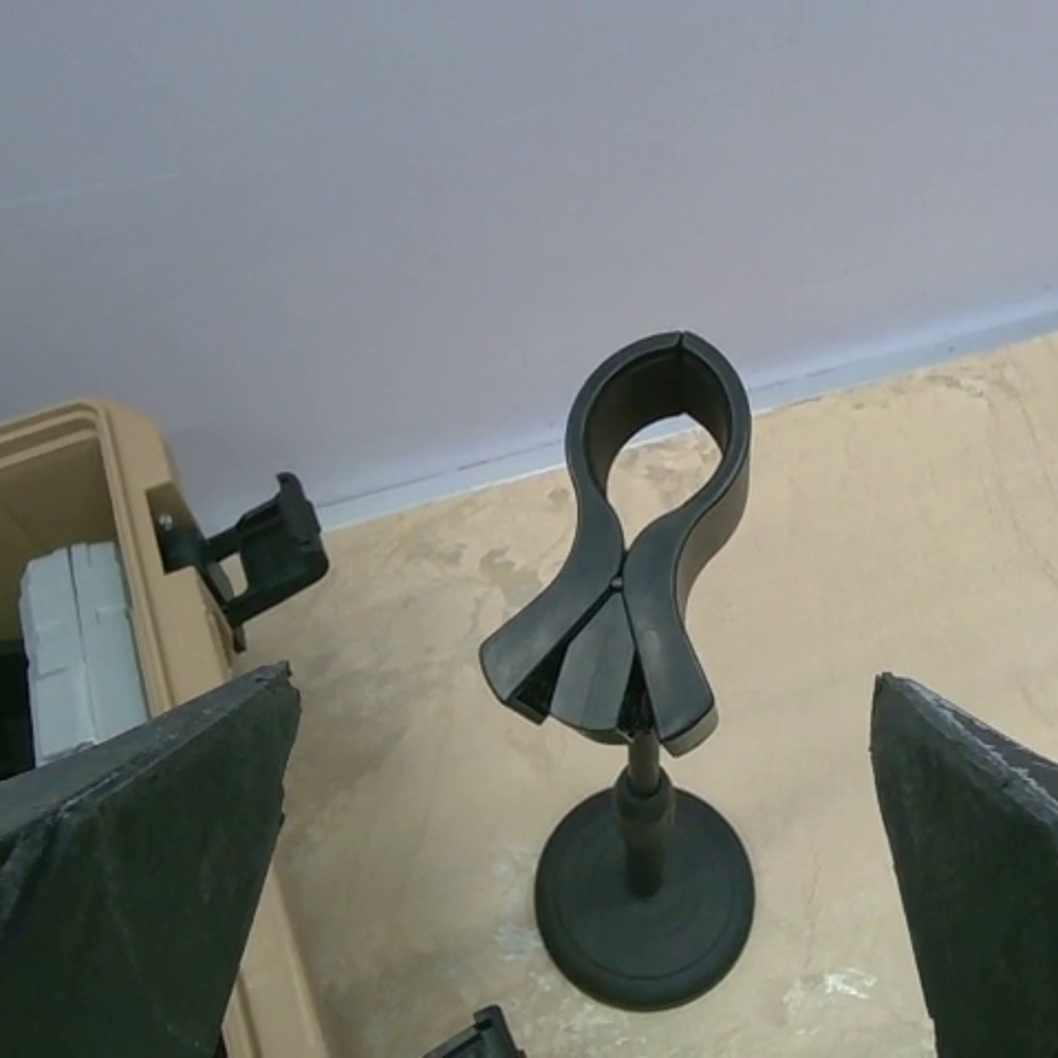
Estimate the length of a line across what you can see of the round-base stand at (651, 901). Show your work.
True size ~ 10.6 cm
Endpoints: (536, 901), (752, 901)
Size in the image = 752 - 536 = 216 px
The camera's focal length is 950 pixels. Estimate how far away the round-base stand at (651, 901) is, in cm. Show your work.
Distance = focal length * true size / size in the image = 950 * 10.6 / 216 = 46.6 cm
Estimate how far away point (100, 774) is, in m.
0.10
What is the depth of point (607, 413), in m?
0.23
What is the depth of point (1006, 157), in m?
0.60
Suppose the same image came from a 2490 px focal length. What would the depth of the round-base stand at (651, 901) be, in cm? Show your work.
Distance = focal length * true size / size in the image = 2490 * 10.6 / 216 = 122.2 cm
